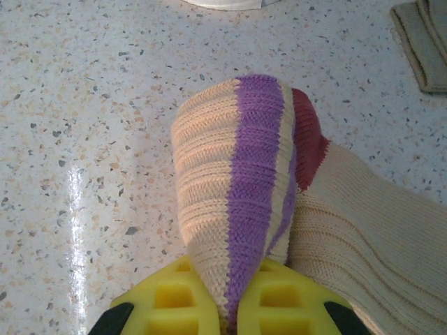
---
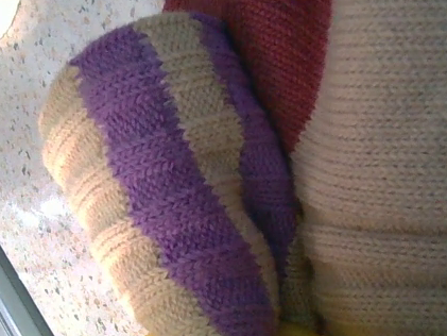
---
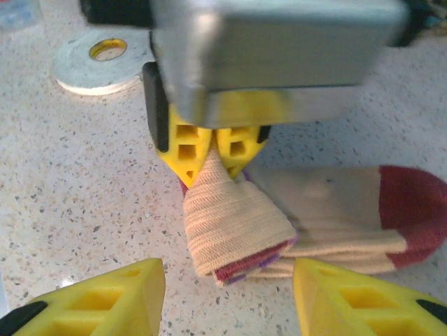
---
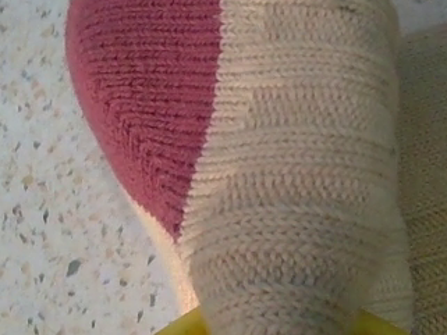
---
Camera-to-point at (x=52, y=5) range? 18.1 cm
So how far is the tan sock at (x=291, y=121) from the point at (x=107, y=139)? 3.1 cm
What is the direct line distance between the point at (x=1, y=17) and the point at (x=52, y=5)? 2.3 cm
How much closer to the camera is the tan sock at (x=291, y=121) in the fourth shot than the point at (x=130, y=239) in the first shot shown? 4.1 cm
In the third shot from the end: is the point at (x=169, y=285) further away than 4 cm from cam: Yes
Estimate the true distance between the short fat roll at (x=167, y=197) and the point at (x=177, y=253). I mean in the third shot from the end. 0.9 cm
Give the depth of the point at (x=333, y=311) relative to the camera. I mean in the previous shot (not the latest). 6.1 cm
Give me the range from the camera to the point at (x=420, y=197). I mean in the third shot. 16.7 cm
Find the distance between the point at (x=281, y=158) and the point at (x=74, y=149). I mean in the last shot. 10.0 cm
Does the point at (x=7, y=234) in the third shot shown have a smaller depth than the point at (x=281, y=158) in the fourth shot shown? No
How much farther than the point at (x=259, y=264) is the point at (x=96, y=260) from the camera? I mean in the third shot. 4.0 cm
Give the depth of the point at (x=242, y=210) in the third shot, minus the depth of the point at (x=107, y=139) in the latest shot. 4.4 cm
